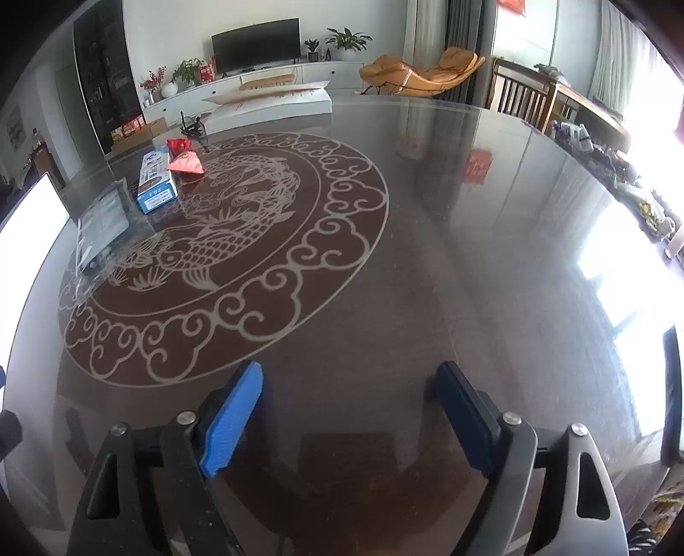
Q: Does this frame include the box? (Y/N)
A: Y
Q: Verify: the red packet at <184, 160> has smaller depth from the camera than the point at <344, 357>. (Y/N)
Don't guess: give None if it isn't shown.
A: N
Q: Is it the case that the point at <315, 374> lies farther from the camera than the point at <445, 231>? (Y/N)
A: N
